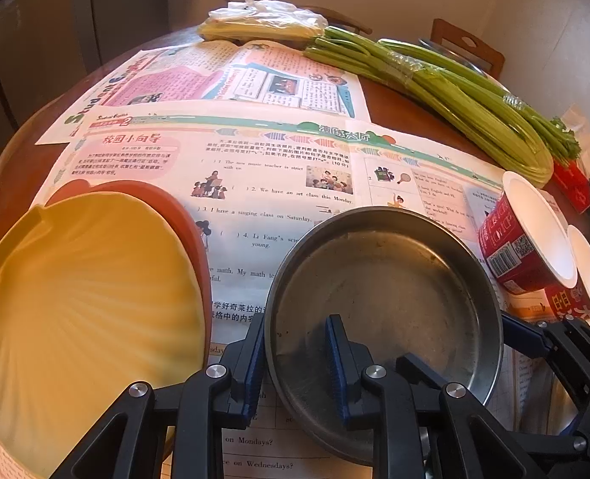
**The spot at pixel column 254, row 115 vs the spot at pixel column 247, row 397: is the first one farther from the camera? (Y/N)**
Y

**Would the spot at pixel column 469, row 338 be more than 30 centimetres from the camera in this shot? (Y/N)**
N

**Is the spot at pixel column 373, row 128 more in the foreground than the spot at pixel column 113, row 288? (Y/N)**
N

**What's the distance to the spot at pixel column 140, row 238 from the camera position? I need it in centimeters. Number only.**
11.4

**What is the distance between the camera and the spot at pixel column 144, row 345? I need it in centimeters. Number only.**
9.7

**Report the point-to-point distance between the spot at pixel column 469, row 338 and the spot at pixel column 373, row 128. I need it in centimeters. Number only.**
20.1

